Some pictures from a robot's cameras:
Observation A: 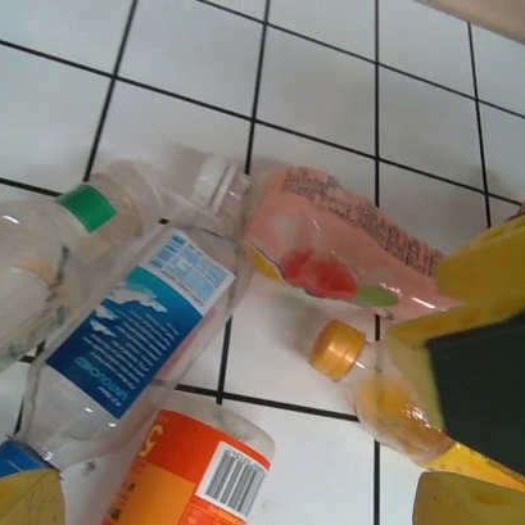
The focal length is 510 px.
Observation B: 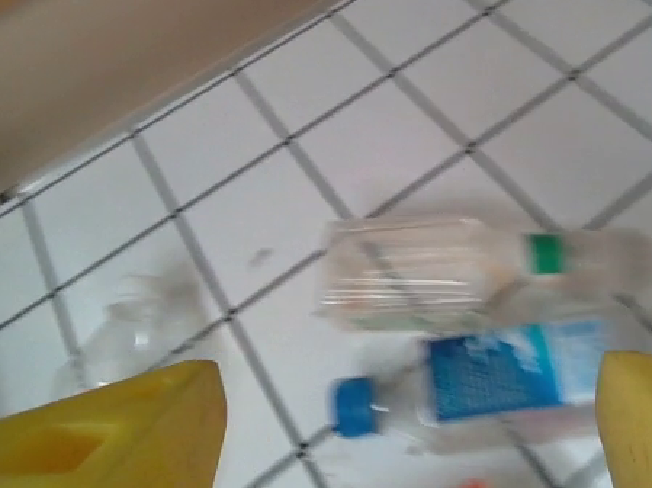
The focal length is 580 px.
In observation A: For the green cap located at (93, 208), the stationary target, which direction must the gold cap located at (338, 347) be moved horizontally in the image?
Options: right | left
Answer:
left
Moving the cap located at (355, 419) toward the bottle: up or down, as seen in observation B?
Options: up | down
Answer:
up
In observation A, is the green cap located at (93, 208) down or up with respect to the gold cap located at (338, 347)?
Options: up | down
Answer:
up
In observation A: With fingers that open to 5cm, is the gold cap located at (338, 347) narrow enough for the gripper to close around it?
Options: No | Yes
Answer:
Yes
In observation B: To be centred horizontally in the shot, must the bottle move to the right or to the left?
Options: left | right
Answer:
left
